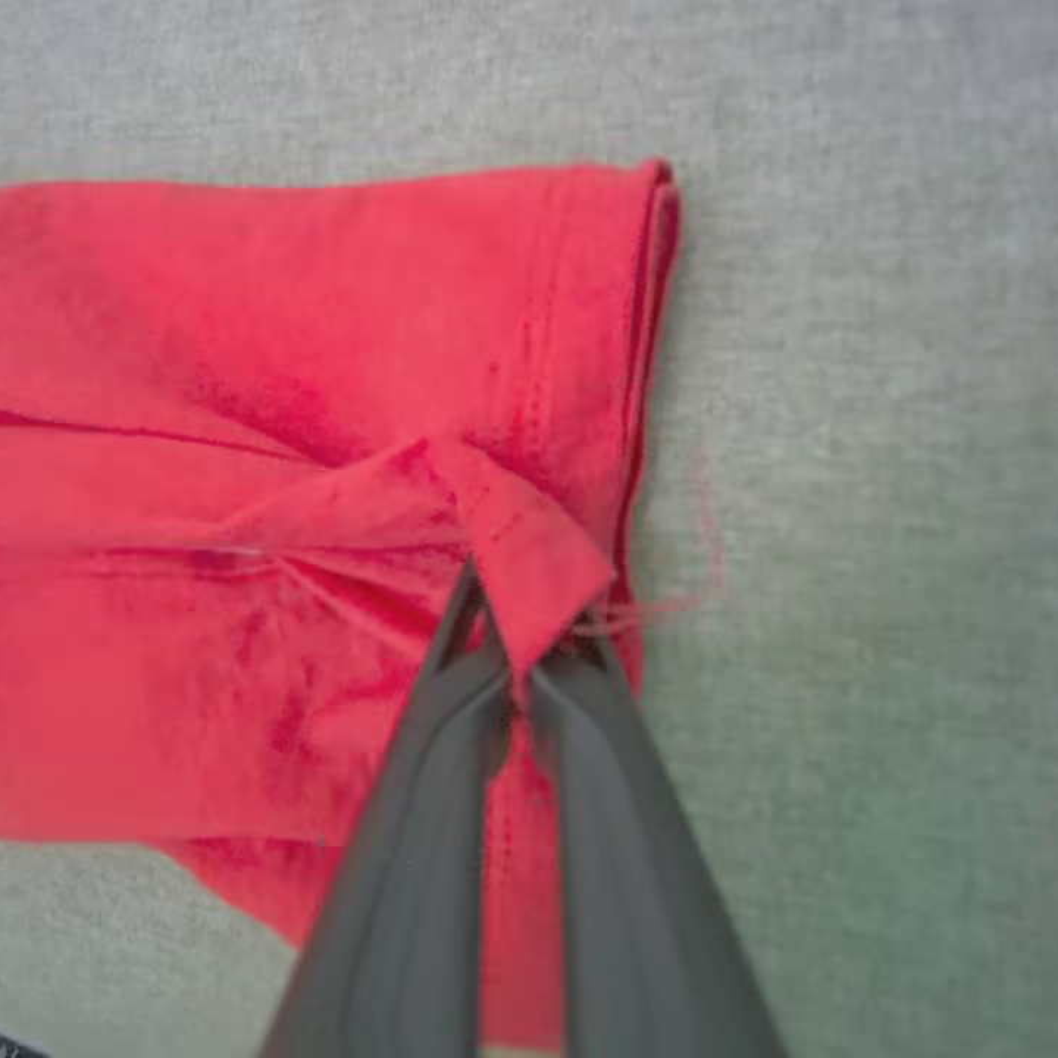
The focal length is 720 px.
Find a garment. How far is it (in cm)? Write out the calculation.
Pixel: (169, 409)
Endpoints: (117, 839), (124, 183)
Span in the image = √((124 − 117)² + (839 − 183)²) = 656 px
True span ≈ 12.8 cm
Distance = focal length × true span / span in the image = 720 × 12.8 / 656 = 14.0 cm
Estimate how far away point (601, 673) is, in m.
0.081
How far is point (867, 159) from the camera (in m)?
0.106
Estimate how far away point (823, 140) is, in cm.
10.8
